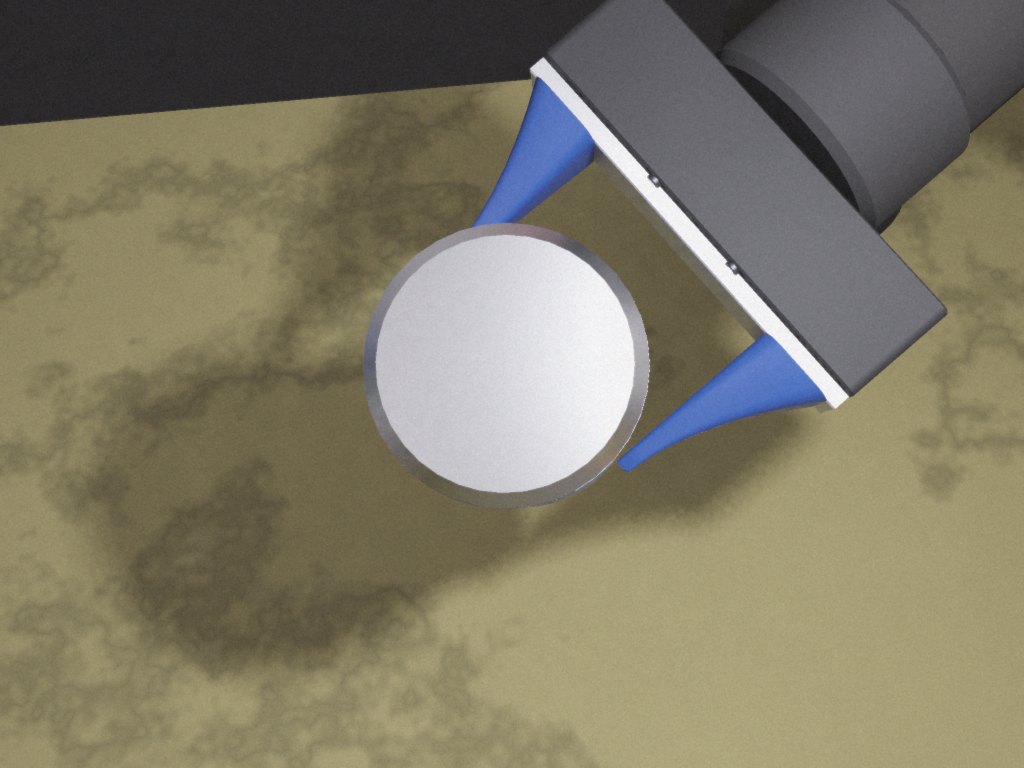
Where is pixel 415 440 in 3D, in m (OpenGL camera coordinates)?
(-0.025, -0.014, -0.335)

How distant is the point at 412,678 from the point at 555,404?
0.904 ft

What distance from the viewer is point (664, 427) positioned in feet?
1.253

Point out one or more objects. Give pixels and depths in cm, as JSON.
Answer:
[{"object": "can", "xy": [506, 366], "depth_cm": 33.6}]

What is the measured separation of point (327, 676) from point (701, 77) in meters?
0.320

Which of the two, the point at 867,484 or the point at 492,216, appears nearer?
the point at 492,216

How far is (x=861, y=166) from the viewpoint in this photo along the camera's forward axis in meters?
0.362

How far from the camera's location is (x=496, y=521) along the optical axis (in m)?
0.614

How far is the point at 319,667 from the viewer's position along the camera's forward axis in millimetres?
578

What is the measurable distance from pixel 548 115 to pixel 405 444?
0.364ft

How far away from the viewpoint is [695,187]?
379 millimetres

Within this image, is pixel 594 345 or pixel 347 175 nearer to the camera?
pixel 594 345

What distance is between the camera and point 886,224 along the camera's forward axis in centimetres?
69.1

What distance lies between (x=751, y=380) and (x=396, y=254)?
35.2 cm

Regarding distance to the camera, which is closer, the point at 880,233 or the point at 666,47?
the point at 666,47

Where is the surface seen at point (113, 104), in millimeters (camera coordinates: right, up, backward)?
(-585, 410, -1938)

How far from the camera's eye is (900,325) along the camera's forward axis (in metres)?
0.372

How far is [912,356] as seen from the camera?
0.660m
